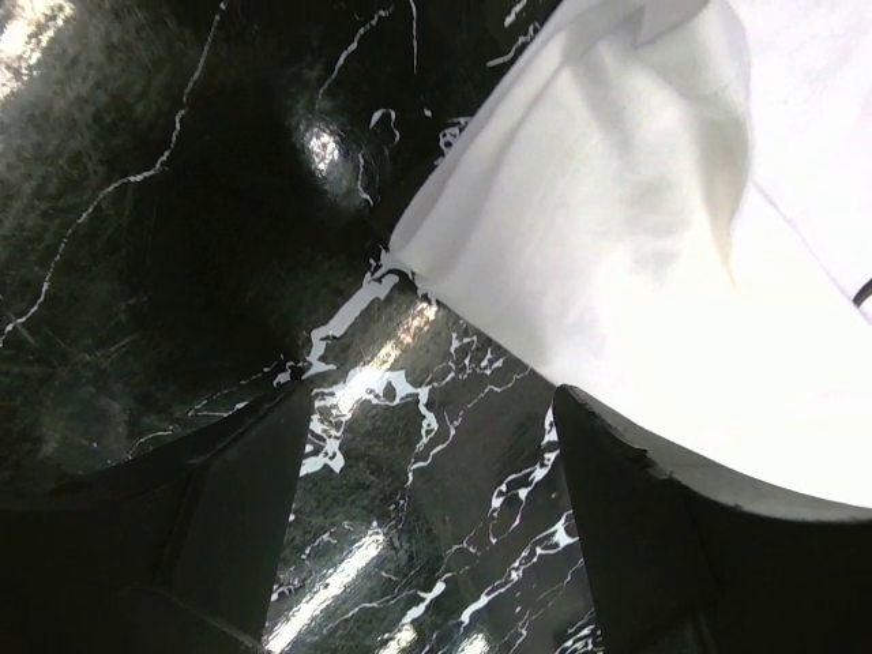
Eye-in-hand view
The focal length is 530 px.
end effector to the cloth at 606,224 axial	47mm
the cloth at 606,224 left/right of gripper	right
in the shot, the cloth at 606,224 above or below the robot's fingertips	above
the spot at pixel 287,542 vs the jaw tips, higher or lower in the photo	lower
